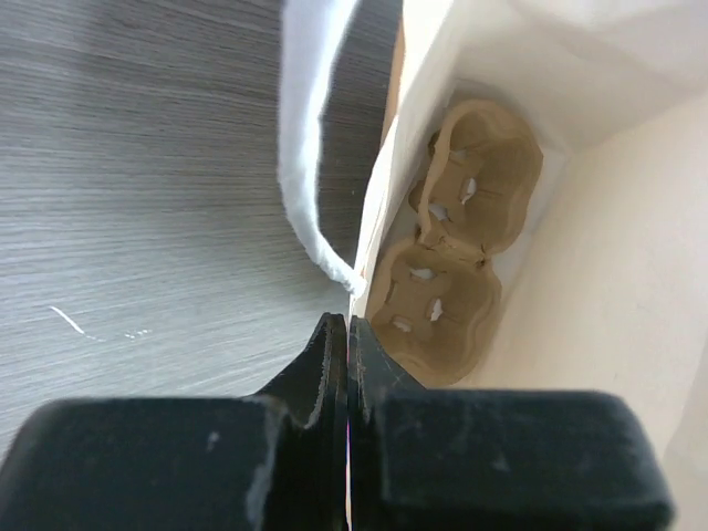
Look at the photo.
So how far is the spot at column 360, row 94 from the spot at column 225, row 160 (centimeters)? Digits only.
10.5
What distance is the spot at column 225, row 160 from the camera at (centimeters)? Digits only.
24.7
Tell me how far into the scene the spot at column 18, row 394 sits, measured from the camera. [centimeters] Digits only.
22.5
